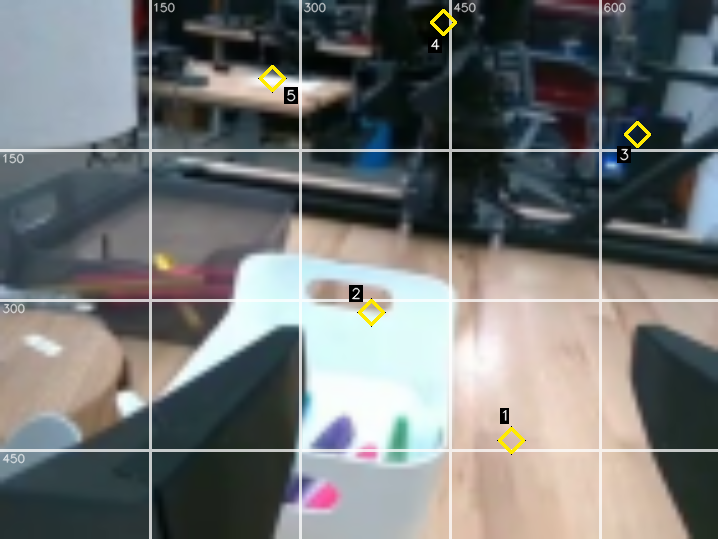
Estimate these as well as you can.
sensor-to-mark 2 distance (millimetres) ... 452
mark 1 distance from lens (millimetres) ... 408
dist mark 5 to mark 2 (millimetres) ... 2180
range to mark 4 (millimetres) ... 591
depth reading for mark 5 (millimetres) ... 2469
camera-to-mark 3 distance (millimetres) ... 4325
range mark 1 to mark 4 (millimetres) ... 386
